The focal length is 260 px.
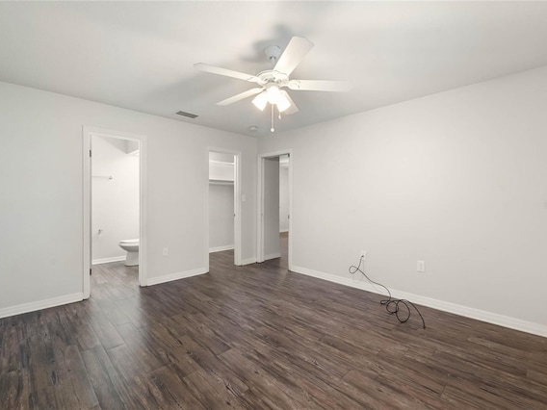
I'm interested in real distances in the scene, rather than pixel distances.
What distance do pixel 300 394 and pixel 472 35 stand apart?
2.85m

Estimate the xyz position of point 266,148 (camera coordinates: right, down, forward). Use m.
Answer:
(-0.14, -1.09, 5.07)

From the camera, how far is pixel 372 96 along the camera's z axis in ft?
10.3

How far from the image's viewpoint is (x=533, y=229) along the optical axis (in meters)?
2.52

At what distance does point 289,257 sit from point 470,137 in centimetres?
308

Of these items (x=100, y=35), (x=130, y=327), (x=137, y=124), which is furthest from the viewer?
(x=137, y=124)

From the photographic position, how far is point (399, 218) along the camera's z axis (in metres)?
3.39

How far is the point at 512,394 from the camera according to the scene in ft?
5.67

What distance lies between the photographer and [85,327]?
2.54 m

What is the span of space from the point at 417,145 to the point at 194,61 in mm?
2699

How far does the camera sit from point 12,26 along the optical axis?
1866mm

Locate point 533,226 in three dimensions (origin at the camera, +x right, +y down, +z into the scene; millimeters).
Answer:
(2475, 207, 2522)

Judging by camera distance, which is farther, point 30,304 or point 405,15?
point 30,304

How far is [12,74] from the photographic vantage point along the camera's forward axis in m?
2.58

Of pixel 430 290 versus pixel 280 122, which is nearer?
pixel 430 290

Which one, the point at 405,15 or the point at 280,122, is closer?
the point at 405,15

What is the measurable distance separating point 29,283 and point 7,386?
60.3 inches

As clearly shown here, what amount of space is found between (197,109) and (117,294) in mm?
2698

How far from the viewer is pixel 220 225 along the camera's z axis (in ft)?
21.2

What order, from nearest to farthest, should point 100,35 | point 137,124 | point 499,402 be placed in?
point 499,402 → point 100,35 → point 137,124

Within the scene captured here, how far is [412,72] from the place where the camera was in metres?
2.55

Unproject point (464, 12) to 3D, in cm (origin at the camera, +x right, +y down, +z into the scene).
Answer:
(126, -128, 174)

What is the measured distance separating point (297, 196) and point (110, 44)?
3.25m
